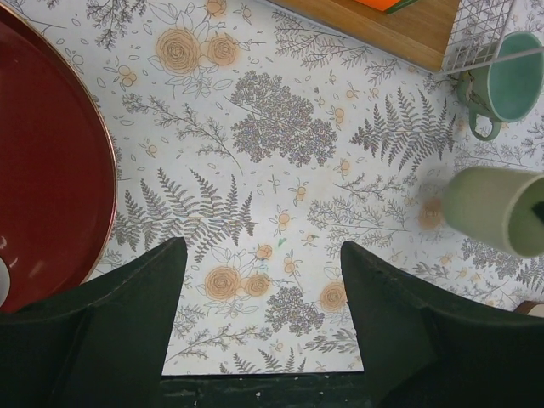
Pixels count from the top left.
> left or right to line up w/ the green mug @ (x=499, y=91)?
right
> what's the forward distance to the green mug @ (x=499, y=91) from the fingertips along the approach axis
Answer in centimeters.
28.6
